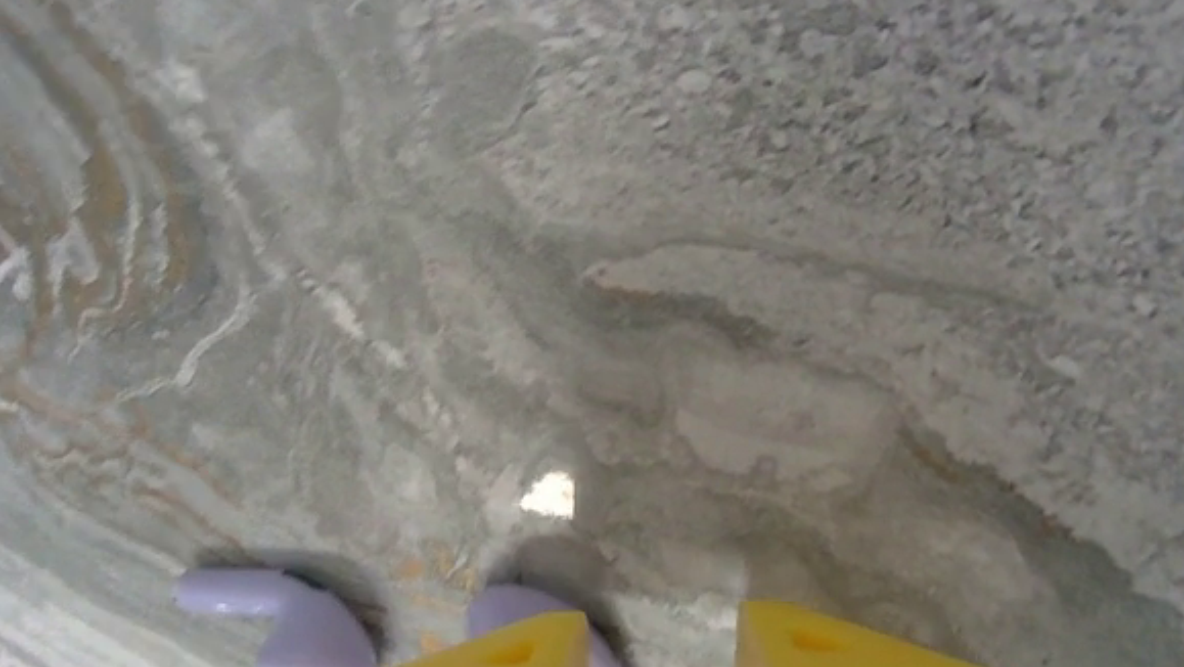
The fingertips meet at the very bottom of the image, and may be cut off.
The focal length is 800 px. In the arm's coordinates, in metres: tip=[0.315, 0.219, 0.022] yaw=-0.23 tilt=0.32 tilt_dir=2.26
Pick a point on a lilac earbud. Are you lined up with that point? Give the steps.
Lilac earbud: pixel (315, 651)
Spot straight below the gripper: (679, 601)
Gap right in the picture ~ -0.048 m
Gap up in the picture ~ -0.009 m
Picture right, in the arm's axes = (cos(yaw), sin(yaw)) = (cos(-0.23), sin(-0.23)) = (0.974, -0.228)
Picture up, in the arm's axes = (-sin(yaw), cos(yaw)) = (0.228, 0.974)
Move = gap right * picture right + gap up * picture up = -0.048 * (0.974, -0.228) + (-0.009) * (0.228, 0.974) = (-0.049, 0.002) m
New position = tip + move = (0.315, 0.219) + (-0.049, 0.002) = (0.266, 0.221) m
Distance to move = sqrt((-0.049)**2 + 0.002**2) = 0.049 m
Lined up (within 0.02 m)? 0.049 >= 0.02, so no
